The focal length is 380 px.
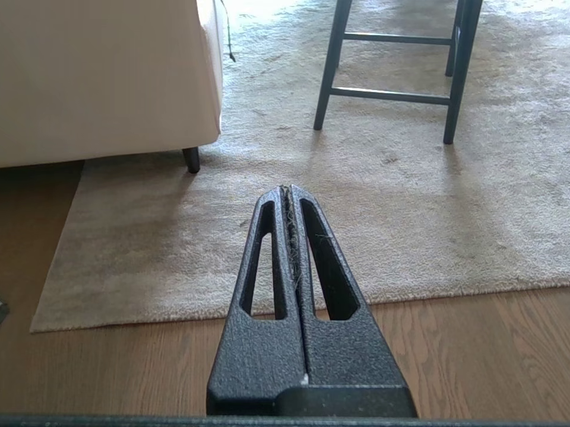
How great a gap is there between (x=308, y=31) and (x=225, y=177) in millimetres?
881

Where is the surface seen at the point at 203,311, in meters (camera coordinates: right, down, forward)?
(-0.174, 0.208, 0.797)

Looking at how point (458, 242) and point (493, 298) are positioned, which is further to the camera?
point (458, 242)

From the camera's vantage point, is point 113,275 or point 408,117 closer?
point 113,275

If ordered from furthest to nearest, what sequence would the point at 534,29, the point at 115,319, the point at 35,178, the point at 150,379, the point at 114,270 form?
the point at 534,29 > the point at 35,178 > the point at 114,270 > the point at 115,319 > the point at 150,379

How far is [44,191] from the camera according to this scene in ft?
3.421

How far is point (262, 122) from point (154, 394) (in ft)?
2.713

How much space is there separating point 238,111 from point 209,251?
554 mm

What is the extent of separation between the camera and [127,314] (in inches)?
31.22

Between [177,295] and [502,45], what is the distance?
1444mm

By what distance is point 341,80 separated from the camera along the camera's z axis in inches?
53.05

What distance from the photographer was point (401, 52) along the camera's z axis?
57.01 inches

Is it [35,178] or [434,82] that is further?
[434,82]

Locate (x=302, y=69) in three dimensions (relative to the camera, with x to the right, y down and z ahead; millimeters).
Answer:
(59, -521, 1394)

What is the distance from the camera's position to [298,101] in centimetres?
127.1

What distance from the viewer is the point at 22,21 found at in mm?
656

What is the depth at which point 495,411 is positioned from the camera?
26.32 inches

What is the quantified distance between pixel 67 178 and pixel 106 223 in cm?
24.8

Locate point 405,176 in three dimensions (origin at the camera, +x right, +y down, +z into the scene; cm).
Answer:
(31.7, -9.8, 104.1)

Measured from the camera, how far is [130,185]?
1.041 metres

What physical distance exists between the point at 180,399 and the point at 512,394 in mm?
596

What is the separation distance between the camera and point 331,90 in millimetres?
1093

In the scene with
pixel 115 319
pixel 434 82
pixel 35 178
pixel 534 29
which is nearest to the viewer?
pixel 115 319
